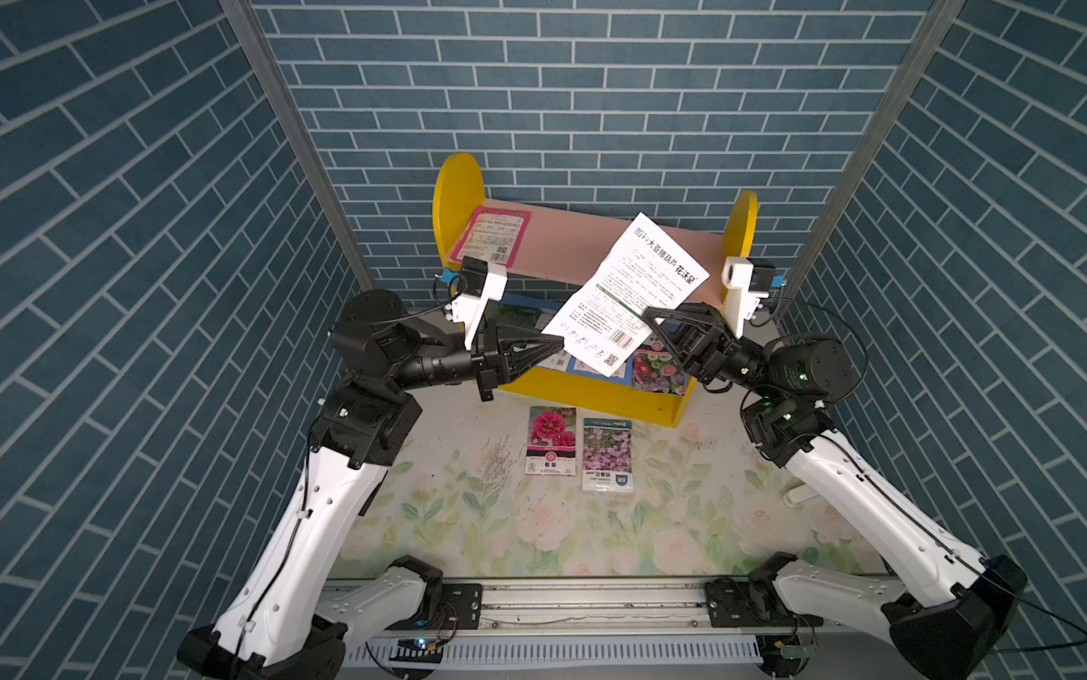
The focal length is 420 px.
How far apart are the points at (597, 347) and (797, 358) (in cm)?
22.0
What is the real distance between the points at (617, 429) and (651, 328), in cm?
53.2
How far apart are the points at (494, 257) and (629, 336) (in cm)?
34.2
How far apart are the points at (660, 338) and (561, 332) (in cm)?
11.8
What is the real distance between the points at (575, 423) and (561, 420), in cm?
3.4
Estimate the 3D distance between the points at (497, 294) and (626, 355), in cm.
18.6
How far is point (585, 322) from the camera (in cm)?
48.2
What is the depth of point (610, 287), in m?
0.466
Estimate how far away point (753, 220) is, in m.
0.619
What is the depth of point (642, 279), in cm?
46.7
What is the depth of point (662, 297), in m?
0.485
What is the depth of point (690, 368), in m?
0.487
